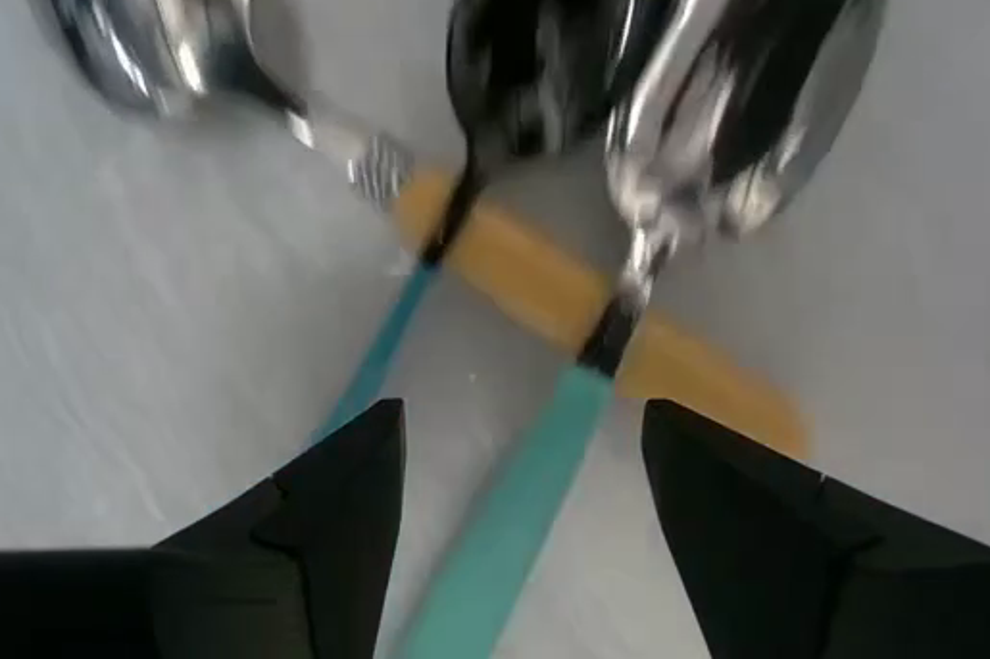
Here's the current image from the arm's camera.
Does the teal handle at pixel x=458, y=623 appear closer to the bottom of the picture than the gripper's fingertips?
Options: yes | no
yes
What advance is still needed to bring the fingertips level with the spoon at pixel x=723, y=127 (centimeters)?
1.4 cm
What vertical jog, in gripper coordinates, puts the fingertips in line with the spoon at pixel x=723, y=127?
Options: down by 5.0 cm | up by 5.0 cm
up by 5.0 cm
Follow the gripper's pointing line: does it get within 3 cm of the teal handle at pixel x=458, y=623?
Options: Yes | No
No
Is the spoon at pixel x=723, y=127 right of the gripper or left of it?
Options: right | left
right
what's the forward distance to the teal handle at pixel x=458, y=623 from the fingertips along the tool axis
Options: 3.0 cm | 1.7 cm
1.7 cm
